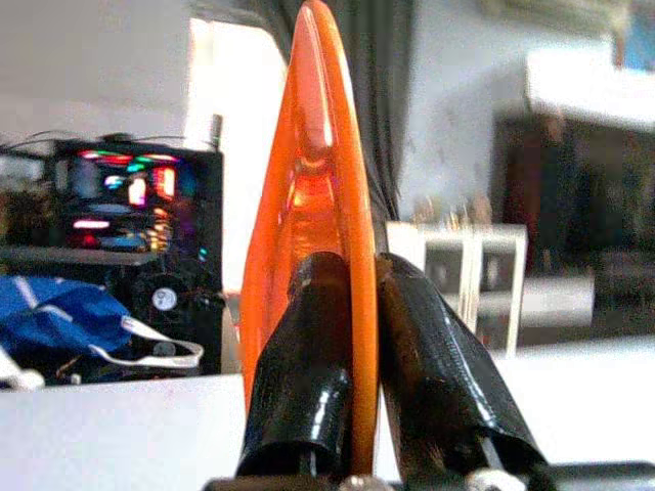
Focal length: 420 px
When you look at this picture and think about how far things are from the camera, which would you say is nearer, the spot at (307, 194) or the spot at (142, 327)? the spot at (307, 194)
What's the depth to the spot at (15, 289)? 0.679 m
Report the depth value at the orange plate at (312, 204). 0.154 m
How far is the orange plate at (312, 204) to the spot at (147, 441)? 0.417 m
